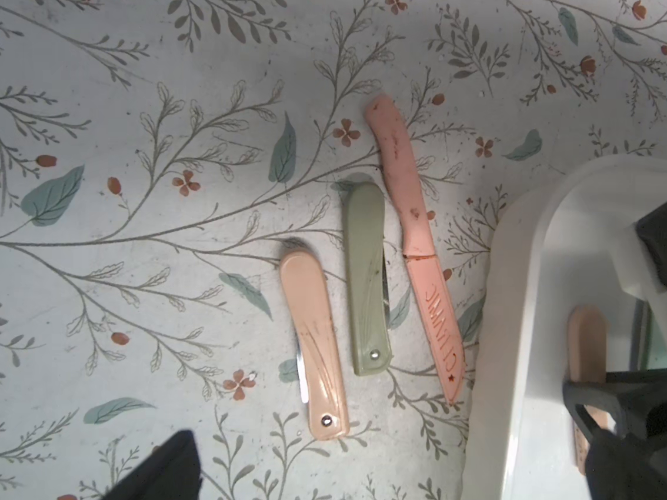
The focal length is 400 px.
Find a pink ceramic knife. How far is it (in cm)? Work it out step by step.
Pixel: (384, 119)
Endpoints: (379, 96), (459, 392)
Apparent span = √((459 − 379)² + (392 − 96)²) = 307 px
Real span ≈ 16.9 cm
Depth = focal length × real span / apparent span = 400 × 16.9 / 307 = 22.0 cm
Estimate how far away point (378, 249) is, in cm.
22.1
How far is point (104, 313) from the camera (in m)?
0.199
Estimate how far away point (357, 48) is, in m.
0.224
